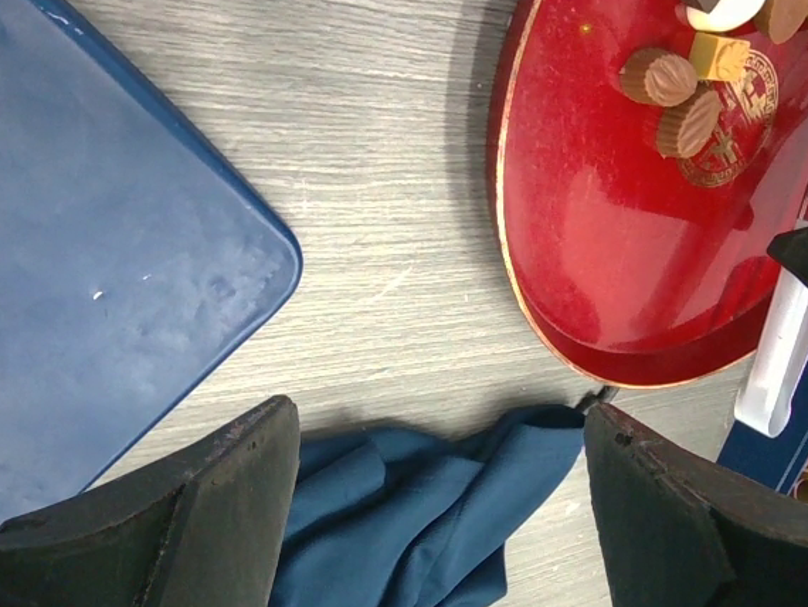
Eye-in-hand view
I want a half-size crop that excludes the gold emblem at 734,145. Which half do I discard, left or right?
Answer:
right
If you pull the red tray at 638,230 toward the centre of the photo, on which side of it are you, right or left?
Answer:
left
